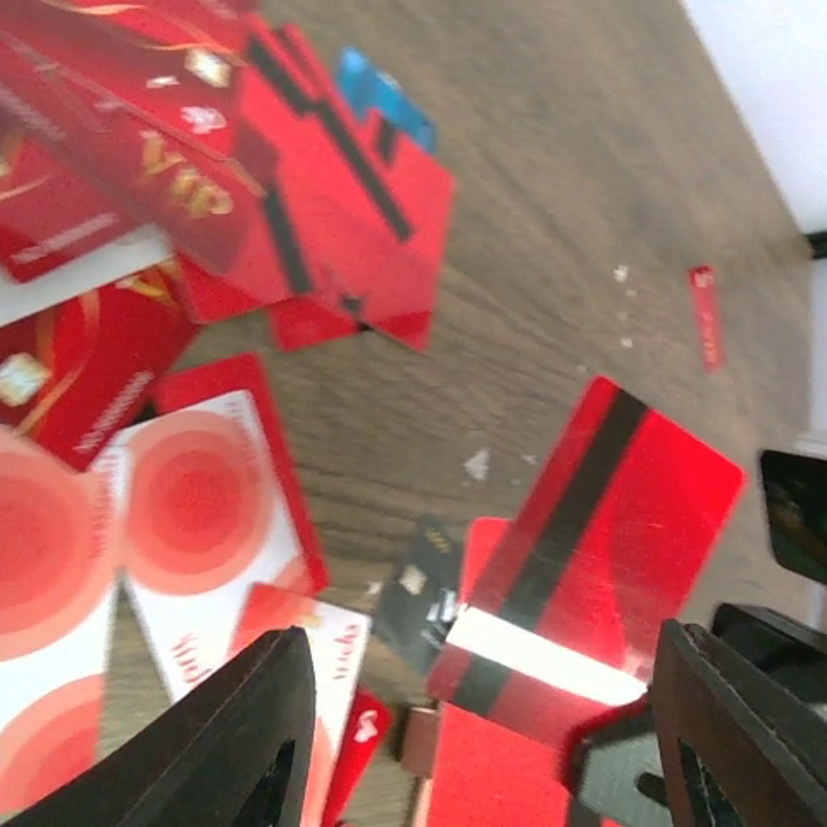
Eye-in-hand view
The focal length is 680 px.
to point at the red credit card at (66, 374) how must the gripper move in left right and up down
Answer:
Left by 10.7 centimetres / up by 1.0 centimetres
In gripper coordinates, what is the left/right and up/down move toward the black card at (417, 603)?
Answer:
Left by 2.6 centimetres / down by 11.0 centimetres
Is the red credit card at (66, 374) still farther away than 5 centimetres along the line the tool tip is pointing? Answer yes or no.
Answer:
Yes
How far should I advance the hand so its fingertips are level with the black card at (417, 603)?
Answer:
About 14.4 centimetres
